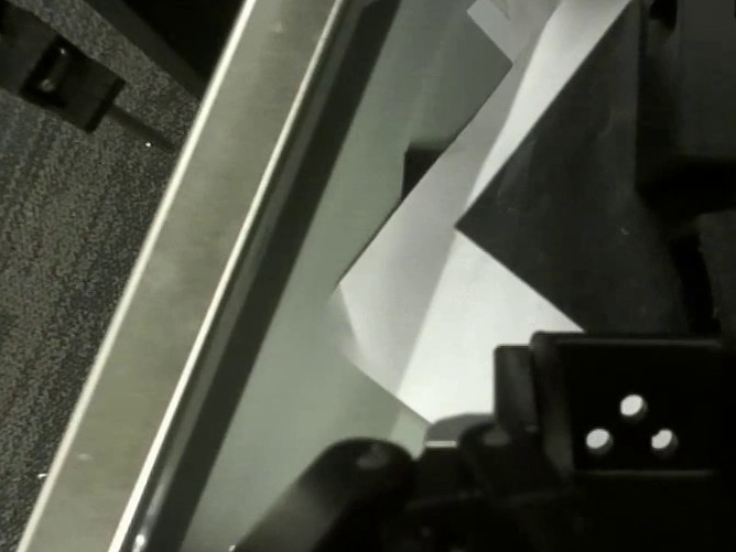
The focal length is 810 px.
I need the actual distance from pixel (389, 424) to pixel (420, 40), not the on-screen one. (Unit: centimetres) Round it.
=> Best guess: 11 centimetres.
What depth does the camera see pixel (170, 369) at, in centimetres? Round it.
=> The camera is 15 centimetres from pixel (170, 369).
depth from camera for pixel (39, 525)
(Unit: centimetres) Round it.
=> Around 15 centimetres.
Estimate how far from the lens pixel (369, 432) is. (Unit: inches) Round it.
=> Close to 9 inches.
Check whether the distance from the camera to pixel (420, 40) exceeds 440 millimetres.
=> No
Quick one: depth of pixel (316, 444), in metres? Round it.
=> Looks like 0.22 metres.
